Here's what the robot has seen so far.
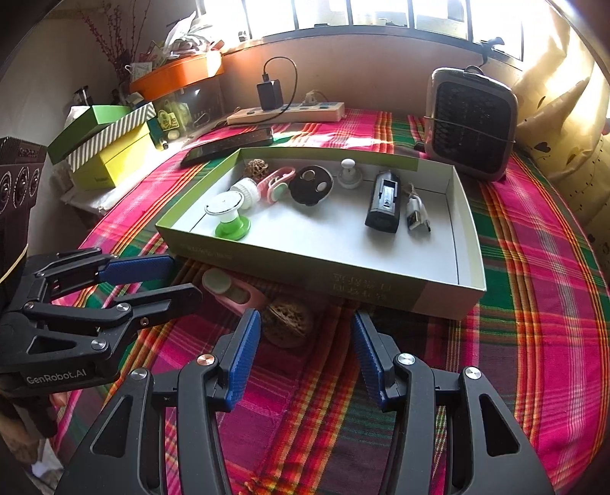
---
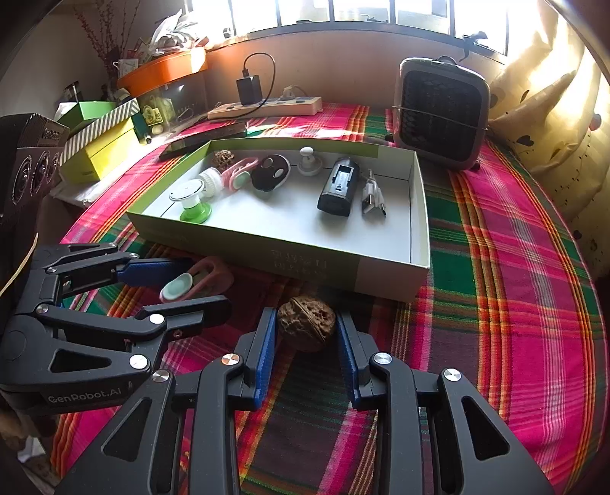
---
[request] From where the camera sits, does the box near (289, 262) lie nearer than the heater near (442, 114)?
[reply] Yes.
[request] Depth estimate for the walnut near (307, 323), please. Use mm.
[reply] 106 mm.
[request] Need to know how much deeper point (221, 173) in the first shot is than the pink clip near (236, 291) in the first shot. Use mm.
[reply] 96 mm.
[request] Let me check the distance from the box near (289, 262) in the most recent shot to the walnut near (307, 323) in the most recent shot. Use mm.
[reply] 44 mm.
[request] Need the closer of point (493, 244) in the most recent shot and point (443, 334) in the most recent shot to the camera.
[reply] Point (443, 334) in the most recent shot.
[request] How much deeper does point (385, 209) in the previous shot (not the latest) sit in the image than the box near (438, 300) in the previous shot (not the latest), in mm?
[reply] 56 mm.
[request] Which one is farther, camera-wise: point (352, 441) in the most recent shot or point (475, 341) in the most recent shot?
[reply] Point (475, 341) in the most recent shot.
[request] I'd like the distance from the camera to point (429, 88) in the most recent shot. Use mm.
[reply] 182 mm.
